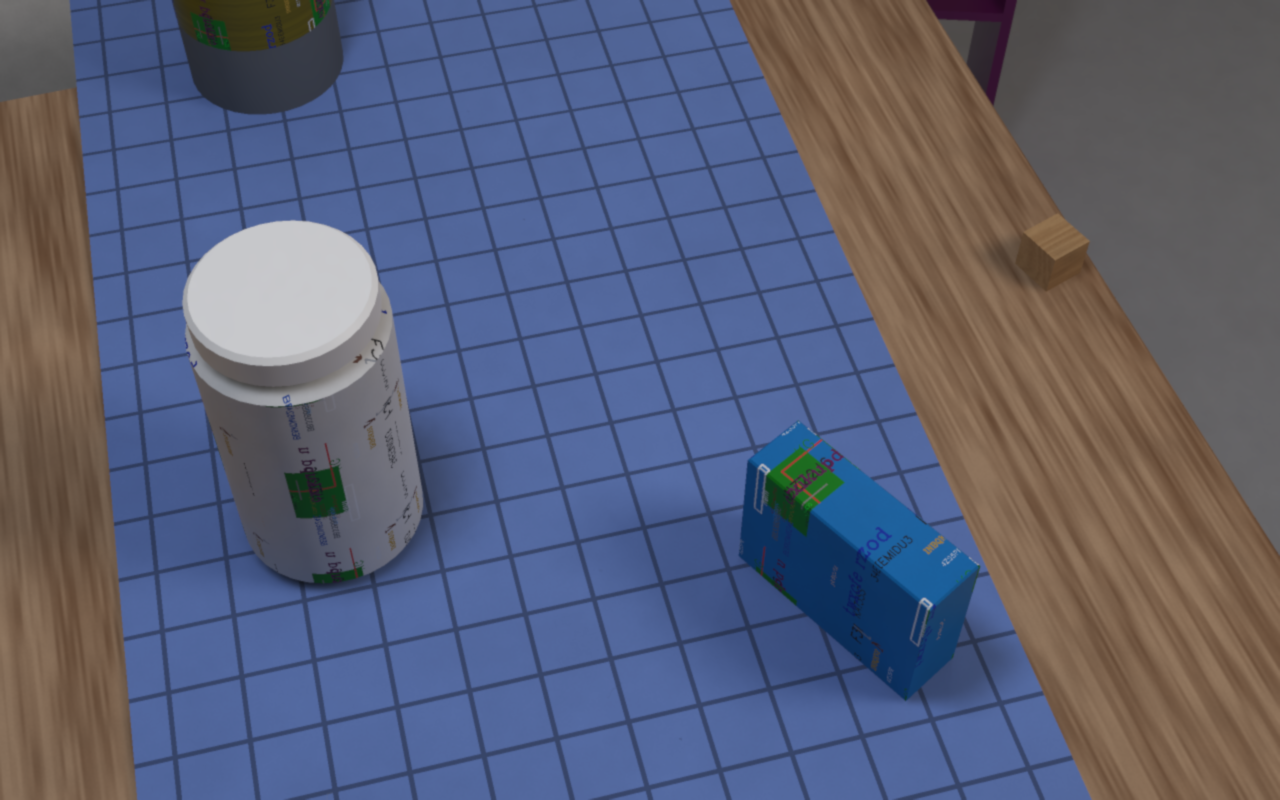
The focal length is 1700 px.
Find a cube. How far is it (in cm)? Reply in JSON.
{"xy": [1052, 252], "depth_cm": 75.7}
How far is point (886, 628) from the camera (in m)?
0.62
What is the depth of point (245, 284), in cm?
58.2
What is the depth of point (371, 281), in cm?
58.3
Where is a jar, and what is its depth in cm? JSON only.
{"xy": [305, 398], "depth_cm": 57.5}
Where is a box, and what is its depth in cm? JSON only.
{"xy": [855, 559], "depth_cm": 60.7}
